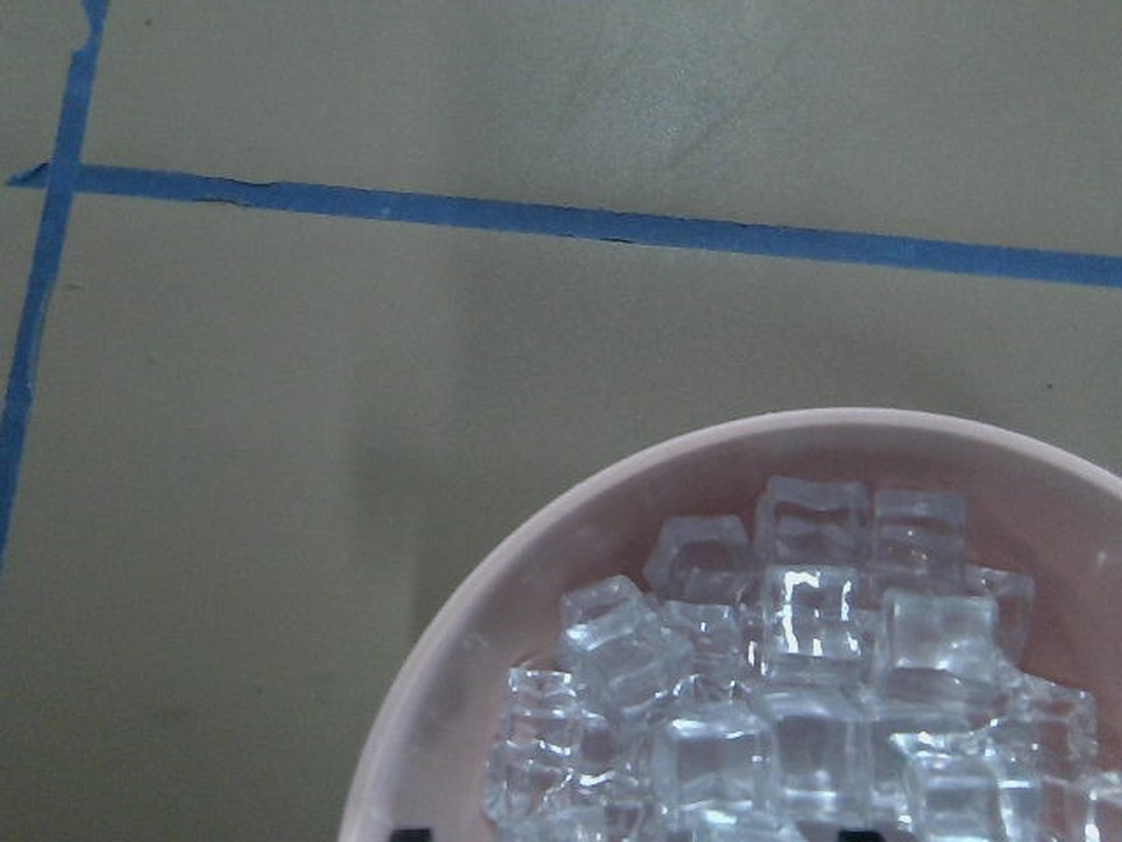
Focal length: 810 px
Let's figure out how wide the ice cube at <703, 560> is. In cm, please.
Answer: Roughly 2.9 centimetres.
